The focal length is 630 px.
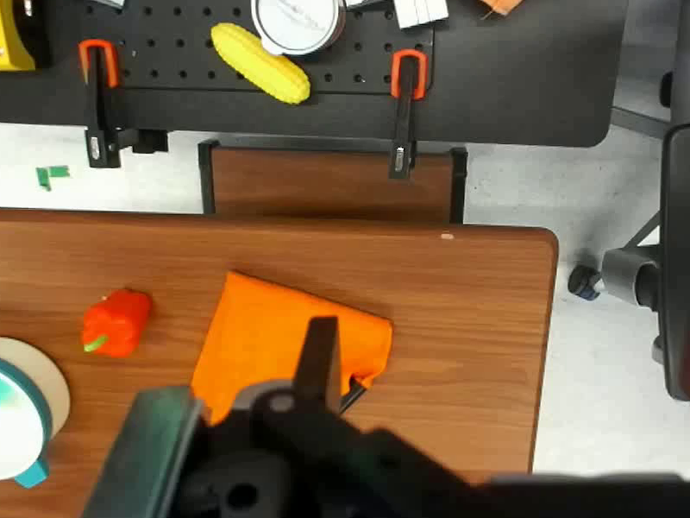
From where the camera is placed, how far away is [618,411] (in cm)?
137.4

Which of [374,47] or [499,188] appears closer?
[374,47]

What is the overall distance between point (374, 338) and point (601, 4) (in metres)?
0.336

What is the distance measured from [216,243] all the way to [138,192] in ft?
2.780

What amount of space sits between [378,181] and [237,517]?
3.058 ft

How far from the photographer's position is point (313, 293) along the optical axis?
22.73 inches

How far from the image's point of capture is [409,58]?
522mm

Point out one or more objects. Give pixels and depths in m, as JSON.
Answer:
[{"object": "red pepper", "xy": [116, 321], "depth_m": 0.553}, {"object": "white pot", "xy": [37, 371], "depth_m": 0.614}, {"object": "brown table", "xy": [473, 346], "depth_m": 0.571}, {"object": "orange towel", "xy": [277, 325], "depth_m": 0.583}]

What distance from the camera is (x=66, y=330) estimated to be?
62.8cm

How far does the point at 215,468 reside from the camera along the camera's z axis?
109 millimetres

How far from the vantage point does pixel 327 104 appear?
55.4cm

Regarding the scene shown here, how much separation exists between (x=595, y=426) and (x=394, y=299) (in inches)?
41.01

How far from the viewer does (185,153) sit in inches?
51.64

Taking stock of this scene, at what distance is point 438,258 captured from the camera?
0.548m

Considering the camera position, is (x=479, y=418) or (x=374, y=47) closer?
(x=374, y=47)

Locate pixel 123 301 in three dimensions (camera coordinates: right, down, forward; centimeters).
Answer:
(-19.2, 3.8, 57.4)

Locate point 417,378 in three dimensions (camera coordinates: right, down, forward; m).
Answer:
(0.069, 0.113, 0.590)
